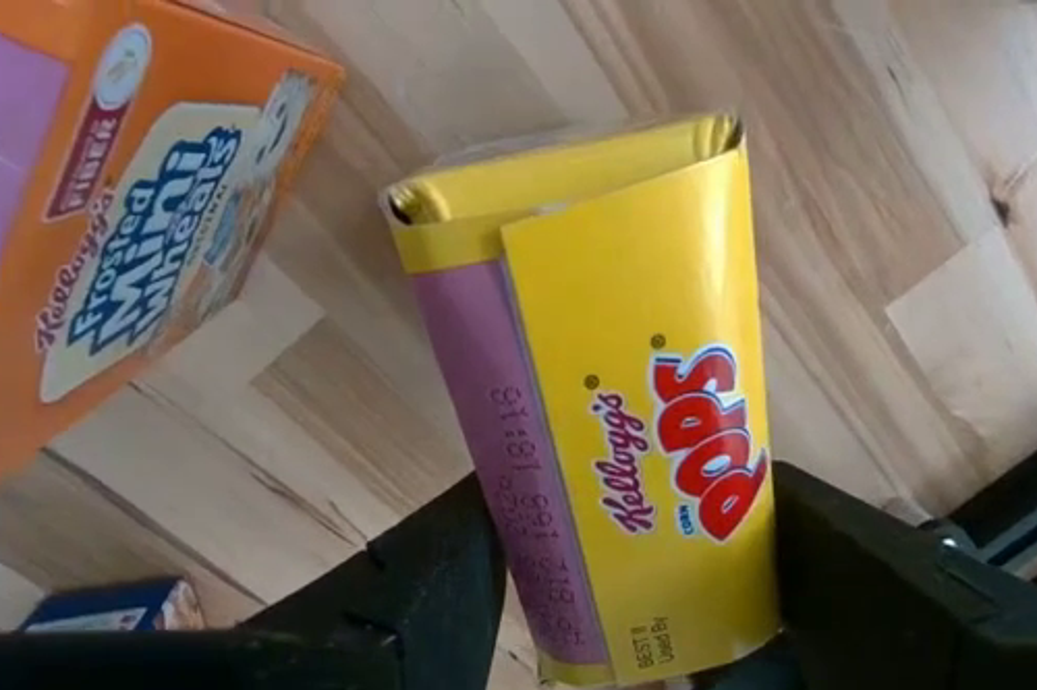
Would the yellow box at column 629, row 394 make it through a 6 cm-wide passage? (yes/no)
yes
How far into the scene is the yellow box at column 629, row 394, counting from the camera, in centimetres? Digits only.
7.7
